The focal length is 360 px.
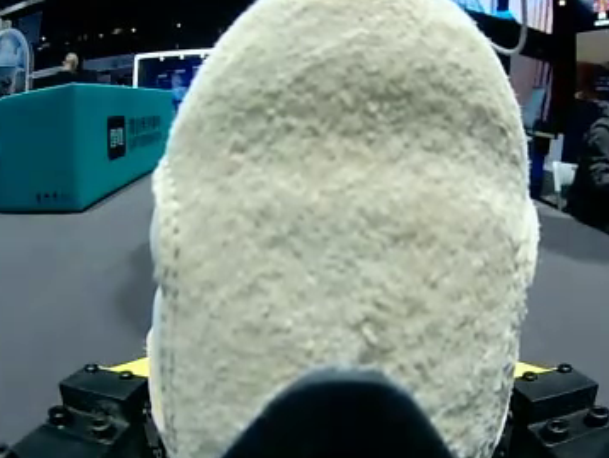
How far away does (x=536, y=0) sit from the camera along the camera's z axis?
3.17 m

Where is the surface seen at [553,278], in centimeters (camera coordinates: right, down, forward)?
(18.5, 3.8, 22.1)

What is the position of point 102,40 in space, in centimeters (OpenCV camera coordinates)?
(-324.6, -288.8, 443.0)

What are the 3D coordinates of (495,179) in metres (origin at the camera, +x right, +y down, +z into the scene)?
(0.030, -0.008, 0.051)

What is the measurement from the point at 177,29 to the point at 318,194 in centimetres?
569.0

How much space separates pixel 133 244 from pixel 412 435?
0.28 m

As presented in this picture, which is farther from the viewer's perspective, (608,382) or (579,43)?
(579,43)

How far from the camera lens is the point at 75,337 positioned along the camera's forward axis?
151 mm

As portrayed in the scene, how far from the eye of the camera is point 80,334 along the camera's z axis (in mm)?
155

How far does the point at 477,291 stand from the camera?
49 millimetres

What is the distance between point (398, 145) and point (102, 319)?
183mm

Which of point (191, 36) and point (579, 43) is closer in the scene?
point (579, 43)

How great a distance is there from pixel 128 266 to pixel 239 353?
21.9 cm

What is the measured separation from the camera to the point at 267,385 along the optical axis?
0.155 ft

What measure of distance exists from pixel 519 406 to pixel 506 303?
0.110ft

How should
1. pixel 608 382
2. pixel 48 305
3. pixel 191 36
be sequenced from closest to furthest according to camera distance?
pixel 608 382
pixel 48 305
pixel 191 36

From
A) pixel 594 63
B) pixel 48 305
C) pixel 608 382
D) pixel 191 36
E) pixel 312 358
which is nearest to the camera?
pixel 312 358

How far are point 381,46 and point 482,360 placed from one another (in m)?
0.05

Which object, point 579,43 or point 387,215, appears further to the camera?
point 579,43

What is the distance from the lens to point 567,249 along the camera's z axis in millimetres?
275

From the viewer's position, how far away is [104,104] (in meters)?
0.37

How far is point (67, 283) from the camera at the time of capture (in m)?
0.20

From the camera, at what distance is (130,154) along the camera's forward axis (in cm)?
46.8
